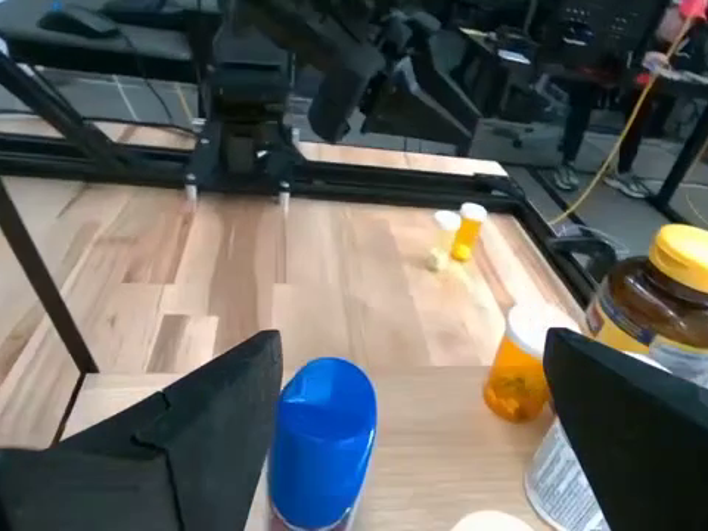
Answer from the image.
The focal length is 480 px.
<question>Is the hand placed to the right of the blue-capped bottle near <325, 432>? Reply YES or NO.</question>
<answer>YES</answer>
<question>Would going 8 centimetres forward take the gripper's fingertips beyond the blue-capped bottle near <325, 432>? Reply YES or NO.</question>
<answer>YES</answer>
